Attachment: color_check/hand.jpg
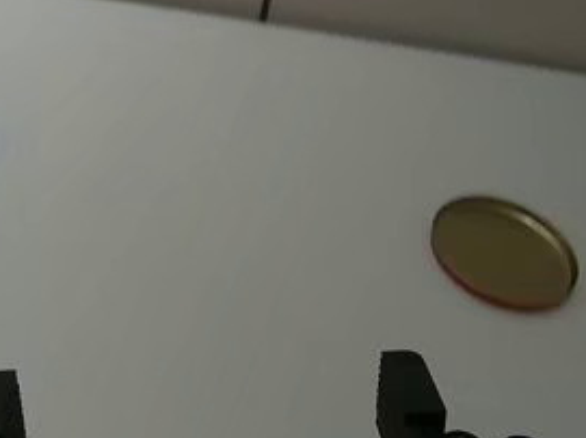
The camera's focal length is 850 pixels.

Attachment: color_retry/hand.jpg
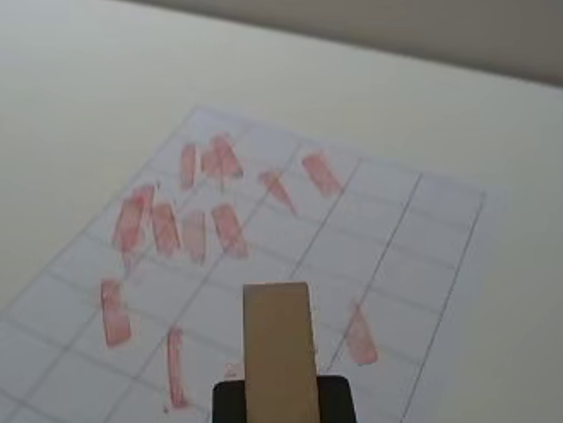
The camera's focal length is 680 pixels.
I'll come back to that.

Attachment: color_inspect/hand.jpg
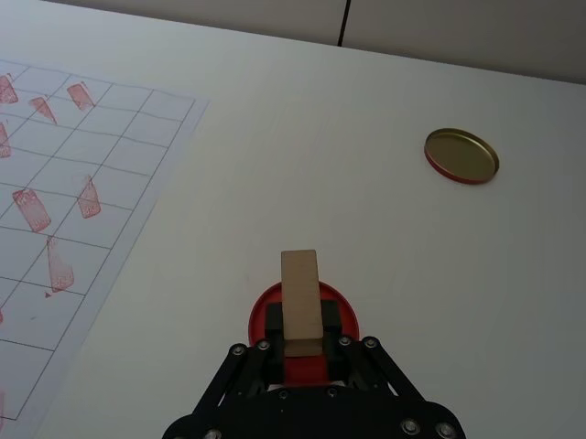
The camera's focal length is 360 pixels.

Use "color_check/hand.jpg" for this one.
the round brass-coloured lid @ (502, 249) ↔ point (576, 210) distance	57 millimeters.
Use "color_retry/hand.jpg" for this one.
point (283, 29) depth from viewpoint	515 millimeters.
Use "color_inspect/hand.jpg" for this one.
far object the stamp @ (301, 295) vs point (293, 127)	Point (293, 127).
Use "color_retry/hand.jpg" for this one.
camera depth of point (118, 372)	310 millimeters.
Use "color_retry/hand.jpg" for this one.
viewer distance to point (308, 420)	162 millimeters.
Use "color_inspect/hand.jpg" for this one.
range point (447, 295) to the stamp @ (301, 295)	124 millimeters.
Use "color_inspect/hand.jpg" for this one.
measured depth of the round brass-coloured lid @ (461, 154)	313 millimeters.
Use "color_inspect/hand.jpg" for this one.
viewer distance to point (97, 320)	209 millimeters.
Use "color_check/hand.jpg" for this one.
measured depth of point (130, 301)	329 millimeters.
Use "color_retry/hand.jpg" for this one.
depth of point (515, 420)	294 millimeters.
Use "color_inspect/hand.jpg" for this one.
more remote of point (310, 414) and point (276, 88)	Point (276, 88).
